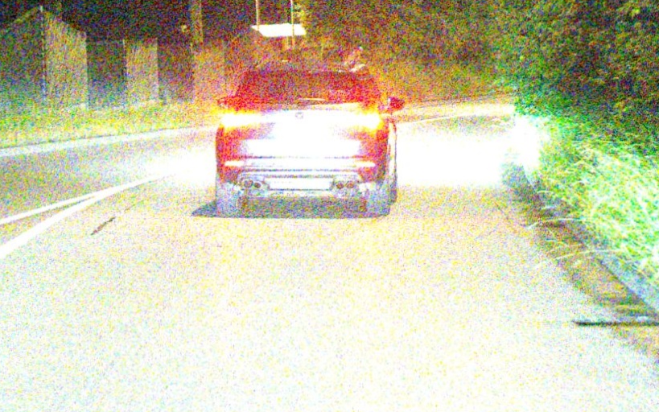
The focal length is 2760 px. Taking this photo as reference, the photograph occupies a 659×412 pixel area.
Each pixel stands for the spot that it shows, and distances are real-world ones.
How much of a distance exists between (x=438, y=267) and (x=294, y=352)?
6837mm

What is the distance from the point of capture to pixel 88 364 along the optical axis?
577 inches

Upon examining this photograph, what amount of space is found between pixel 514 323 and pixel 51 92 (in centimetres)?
3803

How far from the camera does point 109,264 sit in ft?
72.4

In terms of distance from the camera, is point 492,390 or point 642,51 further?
point 642,51

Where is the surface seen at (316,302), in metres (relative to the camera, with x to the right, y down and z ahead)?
(-0.08, 0.65, 18.66)

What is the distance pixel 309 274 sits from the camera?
21.2 m

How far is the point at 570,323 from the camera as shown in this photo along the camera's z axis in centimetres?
1714

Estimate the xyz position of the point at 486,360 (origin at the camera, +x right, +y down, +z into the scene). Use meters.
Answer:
(0.85, 0.83, 14.99)

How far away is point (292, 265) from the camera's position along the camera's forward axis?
2211 cm

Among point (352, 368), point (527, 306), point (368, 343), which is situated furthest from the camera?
point (527, 306)

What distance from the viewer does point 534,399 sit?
42.8 feet

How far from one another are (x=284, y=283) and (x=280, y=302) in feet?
5.35

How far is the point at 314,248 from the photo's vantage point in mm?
24175

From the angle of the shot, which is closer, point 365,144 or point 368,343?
point 368,343

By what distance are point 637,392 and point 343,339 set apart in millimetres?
3006

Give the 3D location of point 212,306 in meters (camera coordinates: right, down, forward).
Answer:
(-0.78, 0.66, 18.32)

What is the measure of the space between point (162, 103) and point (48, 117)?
1260 centimetres

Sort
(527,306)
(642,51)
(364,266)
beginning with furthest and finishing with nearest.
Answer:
(642,51), (364,266), (527,306)

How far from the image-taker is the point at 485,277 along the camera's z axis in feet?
68.3

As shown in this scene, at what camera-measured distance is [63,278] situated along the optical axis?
2039 cm

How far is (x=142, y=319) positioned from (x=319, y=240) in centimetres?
801

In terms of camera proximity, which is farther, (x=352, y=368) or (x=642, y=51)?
(x=642, y=51)
